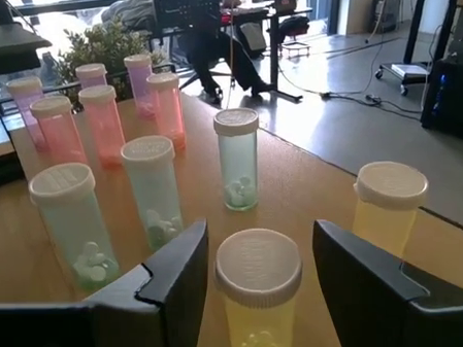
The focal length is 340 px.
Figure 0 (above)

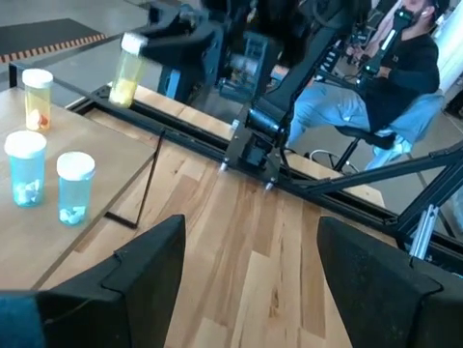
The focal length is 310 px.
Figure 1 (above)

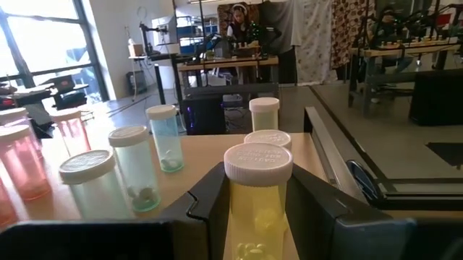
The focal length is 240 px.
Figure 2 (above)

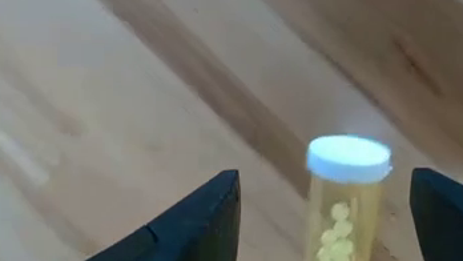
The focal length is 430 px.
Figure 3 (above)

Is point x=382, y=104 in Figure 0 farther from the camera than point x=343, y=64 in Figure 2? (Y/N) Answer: N
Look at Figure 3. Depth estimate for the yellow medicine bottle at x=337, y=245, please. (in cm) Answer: 15.9 centimeters
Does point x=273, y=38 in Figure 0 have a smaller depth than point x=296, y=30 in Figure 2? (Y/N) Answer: Y
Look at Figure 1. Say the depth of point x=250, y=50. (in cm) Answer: 31.1 centimeters
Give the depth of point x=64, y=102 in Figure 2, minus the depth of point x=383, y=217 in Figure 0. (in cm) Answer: 261.5 centimeters
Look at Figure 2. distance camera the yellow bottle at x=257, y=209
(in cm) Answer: 8.8 centimeters
